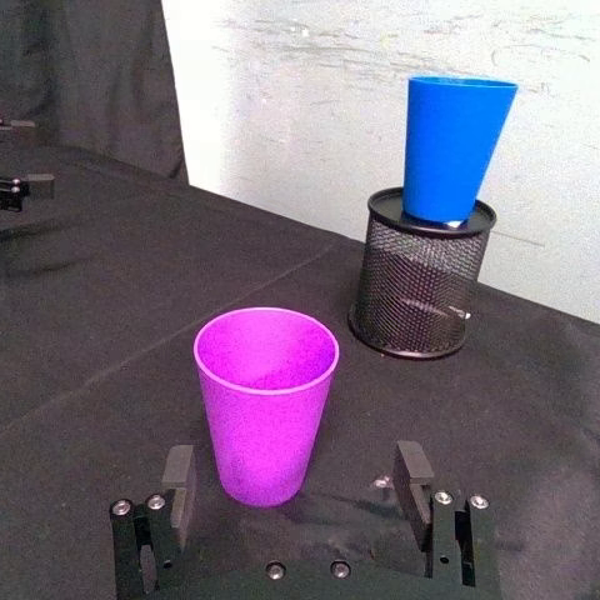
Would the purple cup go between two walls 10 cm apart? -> Yes
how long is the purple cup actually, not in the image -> 9.5 cm
